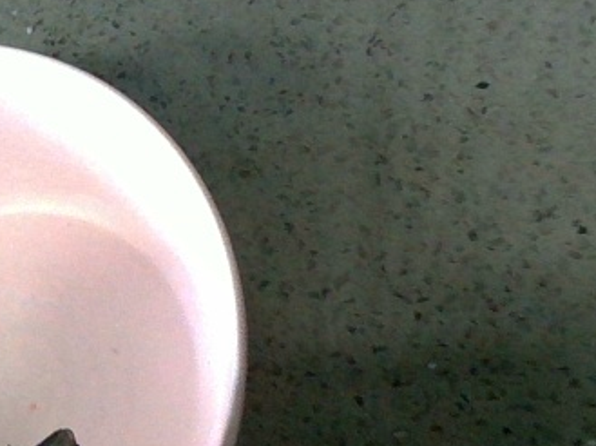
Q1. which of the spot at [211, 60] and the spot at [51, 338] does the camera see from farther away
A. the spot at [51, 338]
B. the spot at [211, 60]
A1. B.

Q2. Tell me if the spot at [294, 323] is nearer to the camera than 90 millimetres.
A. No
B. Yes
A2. A.

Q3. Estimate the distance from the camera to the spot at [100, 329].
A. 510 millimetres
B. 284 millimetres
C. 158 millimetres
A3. C.

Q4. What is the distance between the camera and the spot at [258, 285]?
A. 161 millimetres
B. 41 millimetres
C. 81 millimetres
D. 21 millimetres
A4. A.

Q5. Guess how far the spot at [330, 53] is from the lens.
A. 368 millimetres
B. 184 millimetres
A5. B.

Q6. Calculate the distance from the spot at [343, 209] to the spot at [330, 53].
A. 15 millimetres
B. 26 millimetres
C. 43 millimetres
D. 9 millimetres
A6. C.

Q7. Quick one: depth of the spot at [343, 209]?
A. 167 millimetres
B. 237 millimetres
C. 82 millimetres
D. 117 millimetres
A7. A.

